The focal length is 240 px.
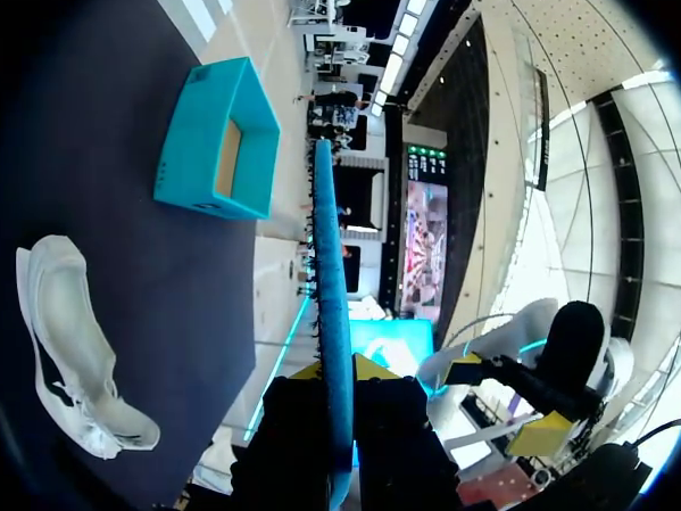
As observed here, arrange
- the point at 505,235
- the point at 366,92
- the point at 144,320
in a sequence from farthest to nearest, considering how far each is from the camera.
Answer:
1. the point at 366,92
2. the point at 505,235
3. the point at 144,320

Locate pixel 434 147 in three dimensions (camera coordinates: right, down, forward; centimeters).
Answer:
(305.8, -355.8, 689.1)

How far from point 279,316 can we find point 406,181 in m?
5.36

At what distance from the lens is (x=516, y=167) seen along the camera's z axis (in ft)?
14.67

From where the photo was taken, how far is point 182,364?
426mm

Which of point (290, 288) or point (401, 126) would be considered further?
point (401, 126)

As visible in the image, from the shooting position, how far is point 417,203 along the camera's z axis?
6909 millimetres

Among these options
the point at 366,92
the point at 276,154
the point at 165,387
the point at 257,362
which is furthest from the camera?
the point at 366,92

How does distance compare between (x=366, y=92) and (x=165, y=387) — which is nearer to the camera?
(x=165, y=387)

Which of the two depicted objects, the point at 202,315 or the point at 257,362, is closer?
the point at 202,315

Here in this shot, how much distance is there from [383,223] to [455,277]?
281.5 centimetres

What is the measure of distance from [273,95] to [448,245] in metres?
5.97

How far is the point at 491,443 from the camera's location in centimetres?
208.8

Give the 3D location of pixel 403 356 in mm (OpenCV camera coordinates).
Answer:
(422, 684, 1491)

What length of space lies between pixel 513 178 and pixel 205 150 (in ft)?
20.92

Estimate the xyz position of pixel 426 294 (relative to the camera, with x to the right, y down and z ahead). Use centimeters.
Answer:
(260.4, 116.0, 688.0)

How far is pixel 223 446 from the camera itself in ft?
3.42

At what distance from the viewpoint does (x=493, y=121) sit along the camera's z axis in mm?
4486

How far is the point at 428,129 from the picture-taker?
270.43 inches

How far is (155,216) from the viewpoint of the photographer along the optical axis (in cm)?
34.5

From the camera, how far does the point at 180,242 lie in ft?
1.45

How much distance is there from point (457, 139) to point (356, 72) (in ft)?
12.21

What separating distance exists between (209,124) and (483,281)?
6.05m
